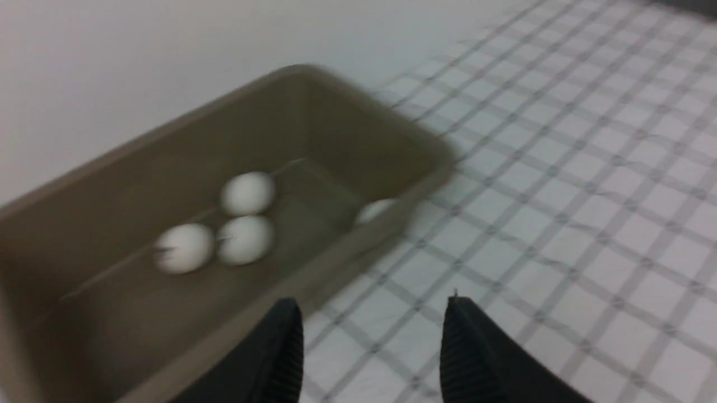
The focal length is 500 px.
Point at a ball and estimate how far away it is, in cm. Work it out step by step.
Location: (185, 244)
Edge pixels: (180, 225), (187, 272)
Apparent size = sqrt((187 - 180)**2 + (272 - 225)**2) = 48 px
Physical size ~ 4.1 cm
Depth = focal length * physical size / apparent size = 500 * 4.1 / 48 = 42.7 cm
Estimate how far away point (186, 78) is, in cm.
37.1
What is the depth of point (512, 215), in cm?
45.2
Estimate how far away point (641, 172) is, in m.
0.464
